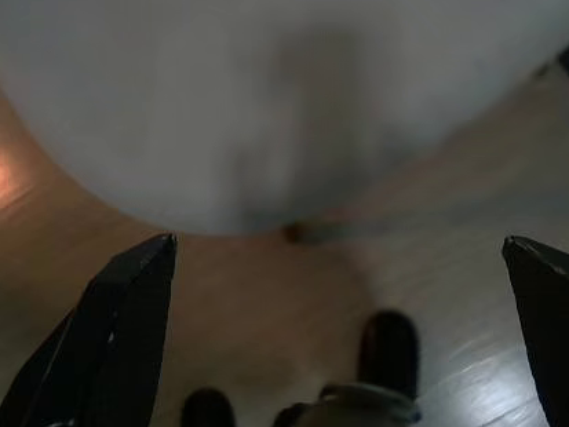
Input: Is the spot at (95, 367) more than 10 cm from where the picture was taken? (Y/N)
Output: N
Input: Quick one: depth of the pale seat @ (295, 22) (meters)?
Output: Depth: 0.316 m.
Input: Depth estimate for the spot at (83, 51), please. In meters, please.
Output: The spot at (83, 51) sits about 0.337 m away.
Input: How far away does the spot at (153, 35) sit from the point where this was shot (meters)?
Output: Maybe 0.333 m.
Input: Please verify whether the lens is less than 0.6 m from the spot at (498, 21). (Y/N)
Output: Y
